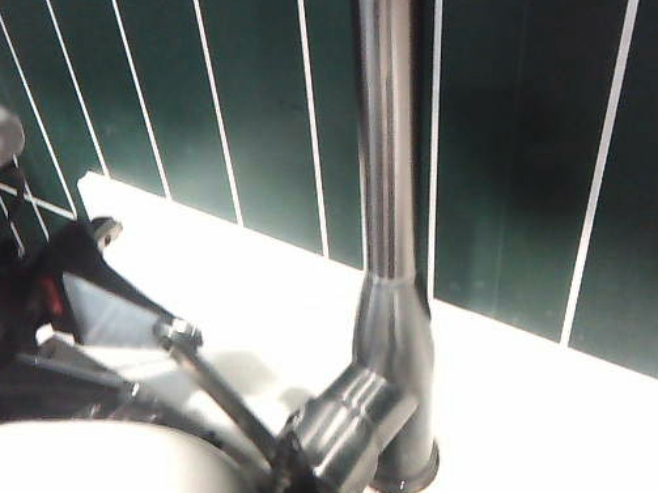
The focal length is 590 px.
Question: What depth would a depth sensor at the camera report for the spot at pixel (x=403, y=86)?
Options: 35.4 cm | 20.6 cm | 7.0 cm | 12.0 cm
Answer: 20.6 cm

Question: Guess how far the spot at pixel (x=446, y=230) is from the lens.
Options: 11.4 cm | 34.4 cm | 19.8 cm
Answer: 34.4 cm

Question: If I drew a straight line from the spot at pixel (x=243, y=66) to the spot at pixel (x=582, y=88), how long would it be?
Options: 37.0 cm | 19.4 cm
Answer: 19.4 cm

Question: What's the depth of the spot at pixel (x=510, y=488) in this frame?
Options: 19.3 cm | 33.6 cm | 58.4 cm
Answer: 33.6 cm

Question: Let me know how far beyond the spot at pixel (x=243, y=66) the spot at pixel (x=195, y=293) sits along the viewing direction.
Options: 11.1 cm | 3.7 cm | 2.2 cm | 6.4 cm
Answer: 11.1 cm

